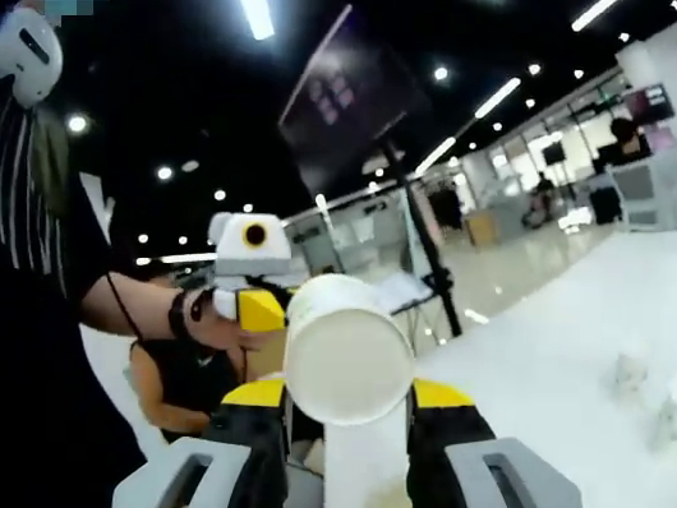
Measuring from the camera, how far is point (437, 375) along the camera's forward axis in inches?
19.85

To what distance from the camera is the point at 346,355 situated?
96 millimetres

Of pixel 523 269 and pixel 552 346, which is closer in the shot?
pixel 552 346

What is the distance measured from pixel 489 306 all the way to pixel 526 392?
8.533ft

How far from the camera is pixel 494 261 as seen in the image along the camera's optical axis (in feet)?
12.946

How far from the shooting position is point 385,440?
14.49 inches

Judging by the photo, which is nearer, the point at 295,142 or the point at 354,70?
the point at 354,70

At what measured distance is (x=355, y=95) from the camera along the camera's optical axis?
58.6 cm

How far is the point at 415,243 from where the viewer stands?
0.613 metres

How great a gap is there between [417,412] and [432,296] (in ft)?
1.871

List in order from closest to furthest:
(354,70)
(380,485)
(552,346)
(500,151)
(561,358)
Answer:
(380,485)
(561,358)
(552,346)
(354,70)
(500,151)

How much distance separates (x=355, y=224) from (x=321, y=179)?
4982mm

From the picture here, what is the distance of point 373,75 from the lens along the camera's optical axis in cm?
51.5

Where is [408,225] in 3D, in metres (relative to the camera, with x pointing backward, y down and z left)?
(-0.608, -0.066, -0.159)

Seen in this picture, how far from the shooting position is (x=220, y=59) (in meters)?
1.691

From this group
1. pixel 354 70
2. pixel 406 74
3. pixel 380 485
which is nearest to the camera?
pixel 380 485

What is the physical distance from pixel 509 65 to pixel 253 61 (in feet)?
11.745

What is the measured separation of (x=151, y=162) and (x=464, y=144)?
18.016 ft

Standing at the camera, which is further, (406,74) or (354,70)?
(354,70)

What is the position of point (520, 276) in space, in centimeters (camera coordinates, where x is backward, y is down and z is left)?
(-286.8, 26.4, -228.7)

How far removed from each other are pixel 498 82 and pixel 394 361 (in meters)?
4.944

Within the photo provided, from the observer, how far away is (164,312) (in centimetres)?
29.6

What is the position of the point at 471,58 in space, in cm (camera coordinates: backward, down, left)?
(-261.0, -265.5, -175.5)
